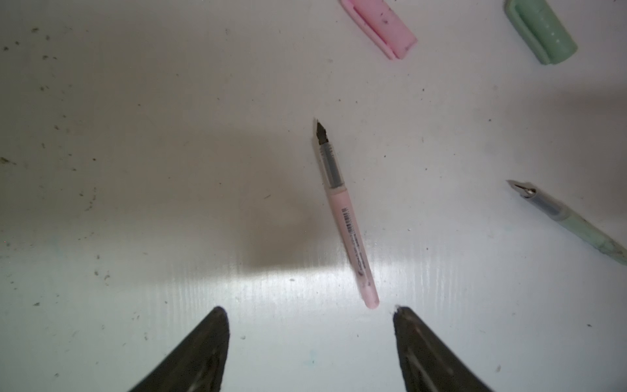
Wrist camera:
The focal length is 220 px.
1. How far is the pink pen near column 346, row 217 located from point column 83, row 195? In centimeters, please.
16.1 centimeters.
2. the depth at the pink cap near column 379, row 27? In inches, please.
5.3 inches.
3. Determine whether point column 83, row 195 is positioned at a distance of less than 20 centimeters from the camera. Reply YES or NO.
YES.
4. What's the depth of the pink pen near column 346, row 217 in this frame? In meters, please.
0.147 meters.
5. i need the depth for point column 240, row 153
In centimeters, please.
13.9 centimeters.
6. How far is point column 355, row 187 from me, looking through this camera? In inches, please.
5.9 inches.
